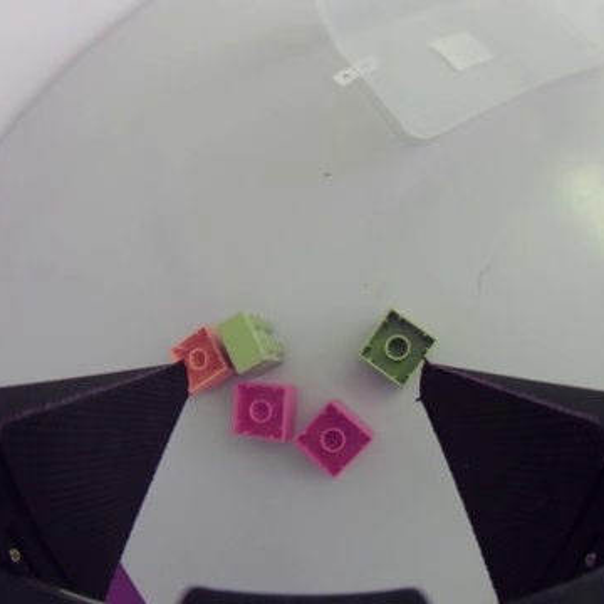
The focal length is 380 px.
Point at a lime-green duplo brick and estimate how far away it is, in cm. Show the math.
Location: (249, 343)
Edge pixels: (237, 314), (264, 370)
Size in pixels = sqrt((264 - 237)^2 + (370 - 314)^2) = 62 px
True size ≈ 3.5 cm
Distance = focal length * true size / size in pixels = 380 * 3.5 / 62 = 21.5 cm
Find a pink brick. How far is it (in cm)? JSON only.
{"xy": [336, 435], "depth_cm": 18.9}
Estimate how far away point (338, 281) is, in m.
0.233
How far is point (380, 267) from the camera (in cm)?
22.8
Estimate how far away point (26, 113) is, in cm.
43.9
